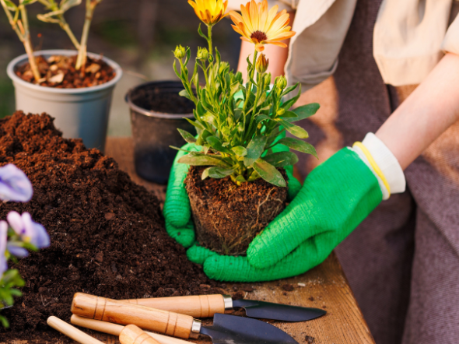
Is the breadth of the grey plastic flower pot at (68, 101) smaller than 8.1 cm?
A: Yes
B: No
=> B
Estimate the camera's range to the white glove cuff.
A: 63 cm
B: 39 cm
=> A
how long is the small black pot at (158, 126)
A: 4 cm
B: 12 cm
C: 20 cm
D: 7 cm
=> B
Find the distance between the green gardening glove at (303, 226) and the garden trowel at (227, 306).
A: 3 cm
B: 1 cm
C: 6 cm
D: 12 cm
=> D
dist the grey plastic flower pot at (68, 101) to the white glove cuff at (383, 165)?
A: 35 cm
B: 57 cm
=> A
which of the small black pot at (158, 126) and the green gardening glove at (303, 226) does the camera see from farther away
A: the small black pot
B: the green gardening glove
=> A
